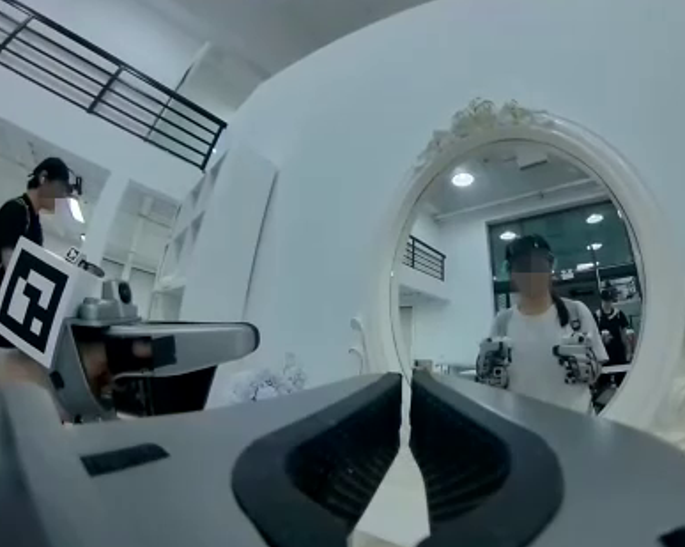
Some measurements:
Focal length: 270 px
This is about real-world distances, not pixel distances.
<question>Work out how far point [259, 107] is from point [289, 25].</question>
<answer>272.5 cm.</answer>
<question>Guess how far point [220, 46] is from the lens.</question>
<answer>359.0 cm.</answer>
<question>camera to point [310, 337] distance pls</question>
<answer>72.4 cm.</answer>
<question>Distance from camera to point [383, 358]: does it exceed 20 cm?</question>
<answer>Yes.</answer>
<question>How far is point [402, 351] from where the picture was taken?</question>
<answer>51.9 cm.</answer>
